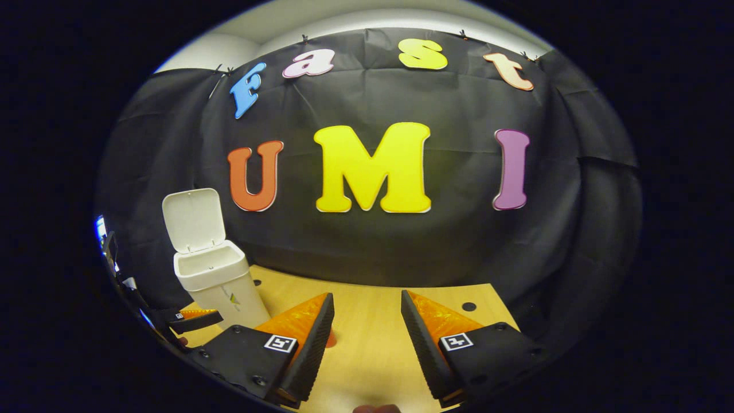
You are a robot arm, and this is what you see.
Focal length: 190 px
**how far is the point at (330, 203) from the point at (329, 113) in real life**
Around 0.350 m.

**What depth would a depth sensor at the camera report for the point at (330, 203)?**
0.592 m or so.

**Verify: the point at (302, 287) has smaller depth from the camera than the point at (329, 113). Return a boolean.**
false

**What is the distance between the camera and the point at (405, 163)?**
I'd estimate 0.522 m.

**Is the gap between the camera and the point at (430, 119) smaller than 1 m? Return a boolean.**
true

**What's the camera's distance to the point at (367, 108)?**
It's about 0.512 m away.

